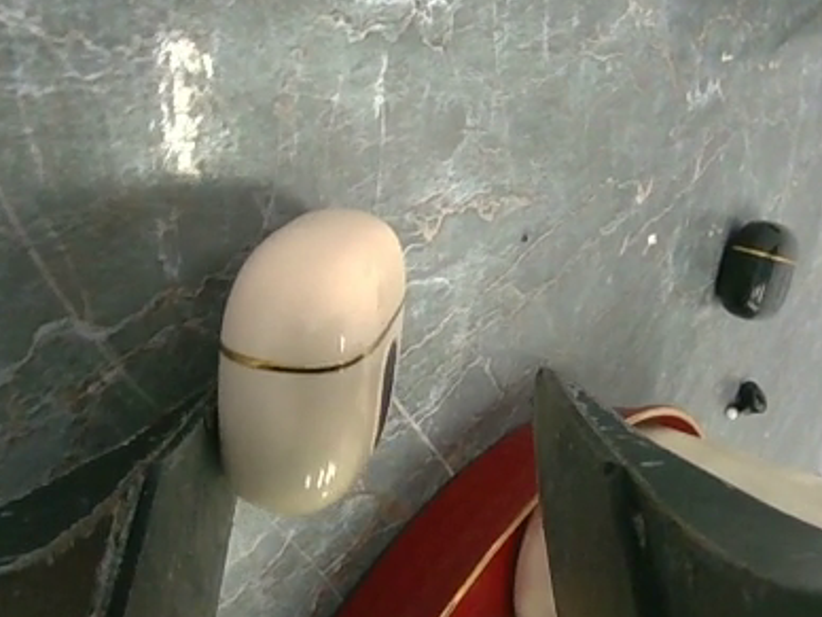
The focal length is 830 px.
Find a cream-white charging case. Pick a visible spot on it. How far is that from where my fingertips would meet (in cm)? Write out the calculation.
Where the fingertips would meet: pixel (384, 386), depth ≈ 14.9 cm
Cream-white charging case: pixel (318, 295), depth ≈ 12.3 cm
Ahead = object depth - fingertip depth = 12.3 - 14.9 = -2.6 cm
Right of the fingertips ≈ -0.9 cm
Down from the fingertips ≈ -1.7 cm
Straight-line distance = sqrt(ahead^2 + right^2 + down^2) = sqrt((-2.6)^2 + (-0.9)^2 + (-1.7)^2) = 3.2 cm
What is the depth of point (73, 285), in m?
0.122
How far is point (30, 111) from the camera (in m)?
0.110
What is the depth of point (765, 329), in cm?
46.6
